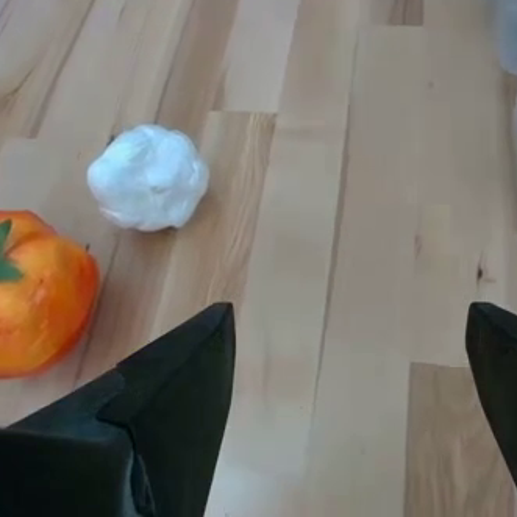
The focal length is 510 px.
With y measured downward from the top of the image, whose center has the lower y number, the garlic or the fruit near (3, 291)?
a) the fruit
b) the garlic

b

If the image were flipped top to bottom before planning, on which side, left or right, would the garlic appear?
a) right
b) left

b

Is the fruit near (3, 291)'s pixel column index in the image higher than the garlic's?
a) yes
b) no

b

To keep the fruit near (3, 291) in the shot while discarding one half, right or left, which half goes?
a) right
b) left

a

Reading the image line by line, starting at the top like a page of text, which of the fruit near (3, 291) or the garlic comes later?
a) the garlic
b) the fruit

b

